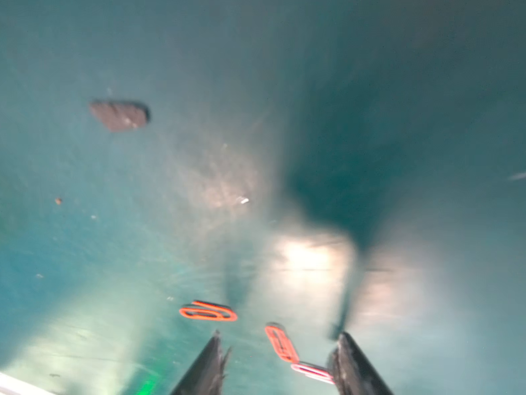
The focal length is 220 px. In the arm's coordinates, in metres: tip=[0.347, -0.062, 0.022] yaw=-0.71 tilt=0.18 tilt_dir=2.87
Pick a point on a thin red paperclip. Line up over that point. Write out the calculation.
Thin red paperclip: at (315, 373)
Spot straight below the gripper: (283, 316)
Gap right in the image ≈ 0.019 m
Gap up in the image ≈ -0.043 m
Image right, in the arm's axes = (cos(yaw), sin(yaw)) = (cos(-0.71), sin(-0.71)) = (0.758, -0.652)
Image up, in the arm's axes = (-sin(yaw), cos(yaw)) = (0.652, 0.758)
Move = gap right × image right + gap up × image up = 0.019 × (0.758, -0.652) + (-0.043) × (0.652, 0.758) = (-0.014, -0.045) m
New position = tip + move = (0.347, -0.062) + (-0.014, -0.045) = (0.333, -0.107) m
Length of the move = √((-0.014)² + (-0.045)²) = 0.047 m
Lined up to begin with (within 0.02 m)? 0.047 ≥ 0.02, so no
